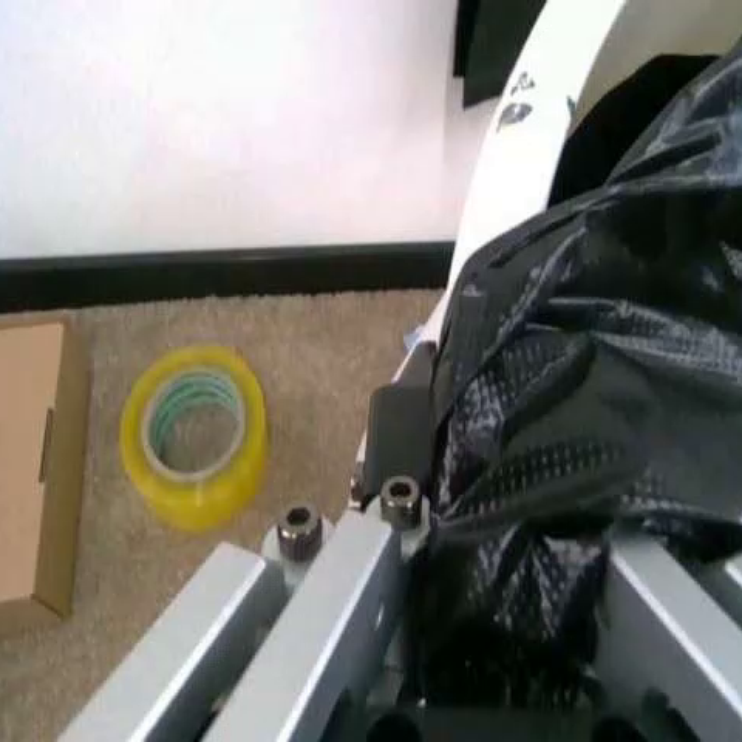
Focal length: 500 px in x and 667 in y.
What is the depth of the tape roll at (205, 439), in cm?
42.1
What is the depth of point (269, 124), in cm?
43.2
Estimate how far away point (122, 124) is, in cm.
40.8
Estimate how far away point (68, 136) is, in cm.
40.6
